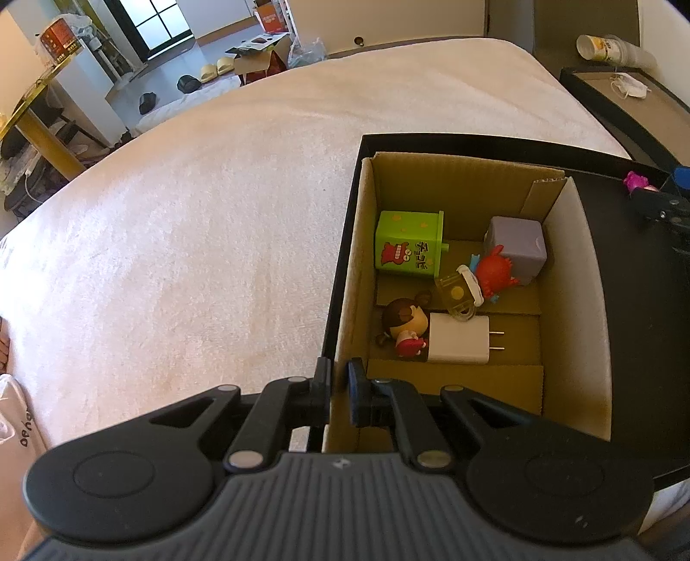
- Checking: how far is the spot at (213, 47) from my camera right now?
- 173.2 cm
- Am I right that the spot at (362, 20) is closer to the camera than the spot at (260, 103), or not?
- No
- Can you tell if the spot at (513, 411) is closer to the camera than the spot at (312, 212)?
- Yes
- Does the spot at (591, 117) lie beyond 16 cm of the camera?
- Yes
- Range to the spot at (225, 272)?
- 31.4 cm
